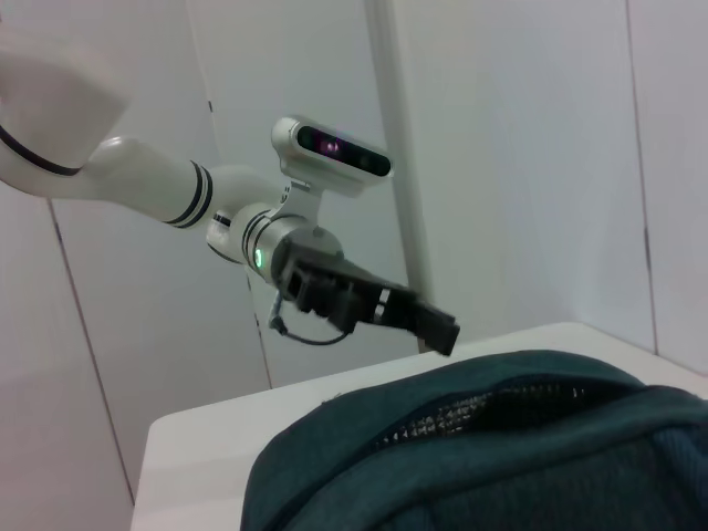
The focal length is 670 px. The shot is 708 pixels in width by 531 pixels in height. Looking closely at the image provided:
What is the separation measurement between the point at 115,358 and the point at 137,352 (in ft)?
0.160

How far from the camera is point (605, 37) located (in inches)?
28.31

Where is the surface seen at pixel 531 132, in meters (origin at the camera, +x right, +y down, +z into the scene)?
(0.228, -0.183, 0.904)

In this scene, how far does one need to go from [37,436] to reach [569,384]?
1.463 meters

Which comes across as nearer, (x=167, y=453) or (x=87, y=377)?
(x=167, y=453)

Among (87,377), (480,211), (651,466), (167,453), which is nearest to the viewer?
(651,466)

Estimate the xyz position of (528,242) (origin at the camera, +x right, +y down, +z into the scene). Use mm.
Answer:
(243, -37, 980)

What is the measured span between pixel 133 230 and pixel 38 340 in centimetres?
31.8

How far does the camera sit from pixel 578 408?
314 mm

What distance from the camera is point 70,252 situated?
1.402 m

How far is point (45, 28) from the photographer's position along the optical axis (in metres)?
1.251

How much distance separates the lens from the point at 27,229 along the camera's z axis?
1.380 meters

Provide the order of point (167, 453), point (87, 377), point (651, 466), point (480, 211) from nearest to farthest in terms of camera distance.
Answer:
point (651, 466), point (167, 453), point (480, 211), point (87, 377)

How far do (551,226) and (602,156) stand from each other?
0.156 m

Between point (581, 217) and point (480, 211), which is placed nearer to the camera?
point (581, 217)

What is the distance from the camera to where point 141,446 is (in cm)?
151.9

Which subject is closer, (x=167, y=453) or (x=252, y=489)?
(x=252, y=489)

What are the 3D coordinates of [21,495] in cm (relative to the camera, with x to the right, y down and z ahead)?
(-76.6, 51.2, 152.2)

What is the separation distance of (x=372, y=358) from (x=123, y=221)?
60.6 centimetres

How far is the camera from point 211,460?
0.690 metres

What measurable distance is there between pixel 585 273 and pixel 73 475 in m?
1.233

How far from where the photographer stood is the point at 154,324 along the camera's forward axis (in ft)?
4.789

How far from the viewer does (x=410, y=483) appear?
0.250 meters
